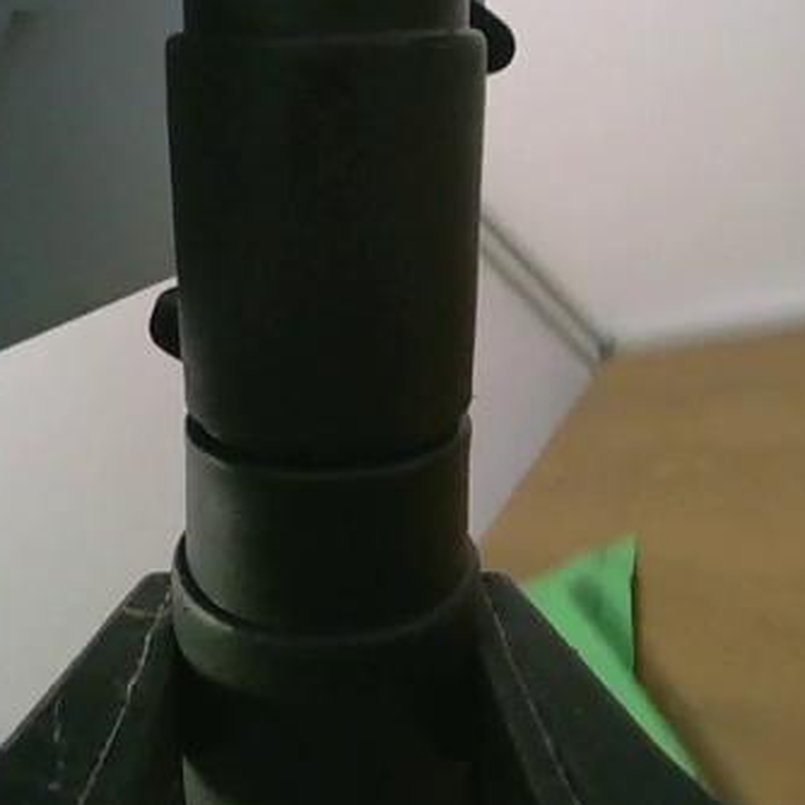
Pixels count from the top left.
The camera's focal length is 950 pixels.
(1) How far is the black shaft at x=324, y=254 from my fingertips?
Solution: Approximately 4.7 centimetres
